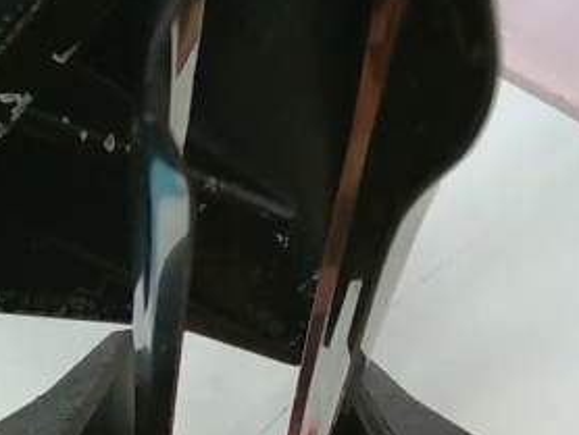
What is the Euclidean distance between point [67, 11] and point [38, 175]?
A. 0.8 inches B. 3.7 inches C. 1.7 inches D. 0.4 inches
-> A
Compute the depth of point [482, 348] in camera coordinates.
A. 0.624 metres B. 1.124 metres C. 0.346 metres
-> C
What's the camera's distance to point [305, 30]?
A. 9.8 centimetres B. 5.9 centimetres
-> A
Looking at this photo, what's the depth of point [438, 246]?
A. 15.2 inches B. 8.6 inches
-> A
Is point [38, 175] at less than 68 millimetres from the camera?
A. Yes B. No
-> B
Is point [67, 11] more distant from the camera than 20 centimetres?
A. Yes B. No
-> B
